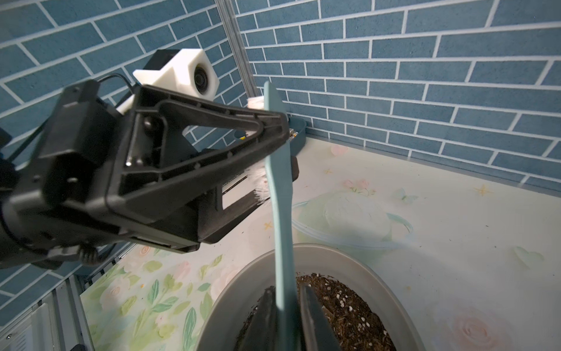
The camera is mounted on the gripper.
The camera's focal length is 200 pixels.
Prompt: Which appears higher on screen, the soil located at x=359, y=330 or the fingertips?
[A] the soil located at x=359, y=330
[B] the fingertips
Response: B

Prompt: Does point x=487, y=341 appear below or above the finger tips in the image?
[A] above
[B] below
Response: B

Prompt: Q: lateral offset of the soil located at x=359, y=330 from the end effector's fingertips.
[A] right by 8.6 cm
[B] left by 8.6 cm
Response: A

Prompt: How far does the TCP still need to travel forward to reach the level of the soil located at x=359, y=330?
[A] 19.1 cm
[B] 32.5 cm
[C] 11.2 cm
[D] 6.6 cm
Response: D

